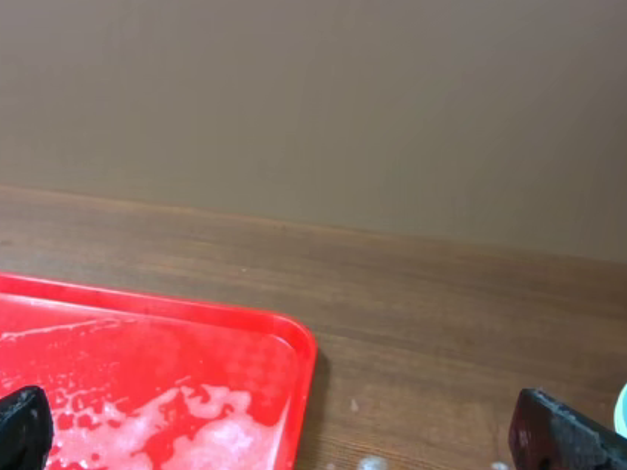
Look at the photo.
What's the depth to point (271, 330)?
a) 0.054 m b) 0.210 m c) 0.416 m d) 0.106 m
c
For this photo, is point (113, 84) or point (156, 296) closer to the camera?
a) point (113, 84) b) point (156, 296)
b
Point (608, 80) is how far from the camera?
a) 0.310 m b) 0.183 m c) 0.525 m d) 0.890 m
c
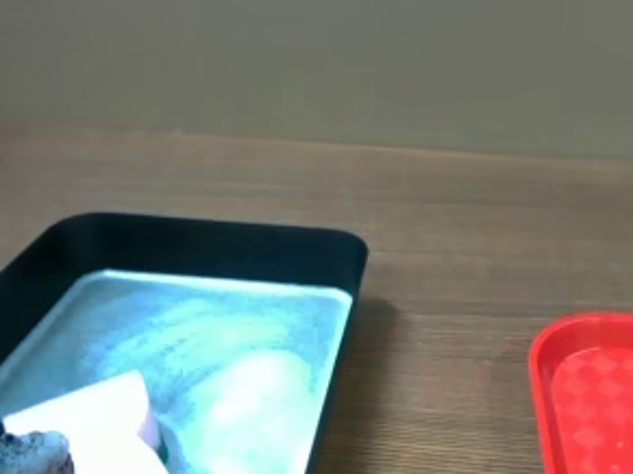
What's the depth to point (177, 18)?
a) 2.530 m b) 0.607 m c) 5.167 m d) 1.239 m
b
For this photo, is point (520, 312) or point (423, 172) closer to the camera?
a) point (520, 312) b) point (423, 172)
a
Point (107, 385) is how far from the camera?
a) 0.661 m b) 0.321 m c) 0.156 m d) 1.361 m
b
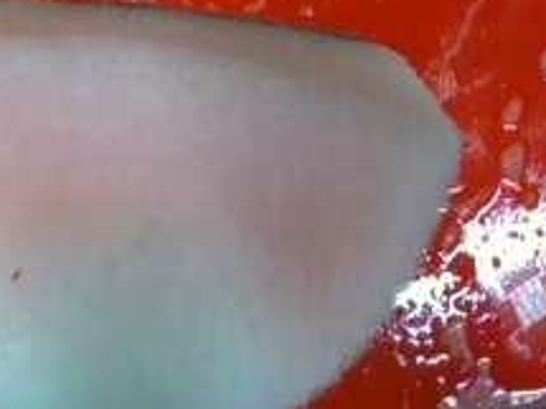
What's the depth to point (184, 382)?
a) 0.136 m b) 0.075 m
b
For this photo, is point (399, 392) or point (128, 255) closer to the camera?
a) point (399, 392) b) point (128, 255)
b
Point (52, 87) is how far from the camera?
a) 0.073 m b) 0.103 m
a
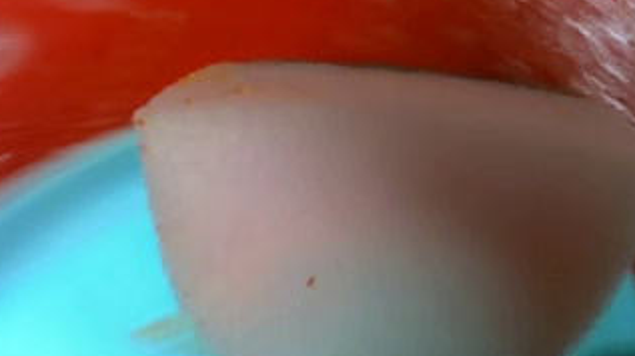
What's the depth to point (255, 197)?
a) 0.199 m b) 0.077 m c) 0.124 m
b
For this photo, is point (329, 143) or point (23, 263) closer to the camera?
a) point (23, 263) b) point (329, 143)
b
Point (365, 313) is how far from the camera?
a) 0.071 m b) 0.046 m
a
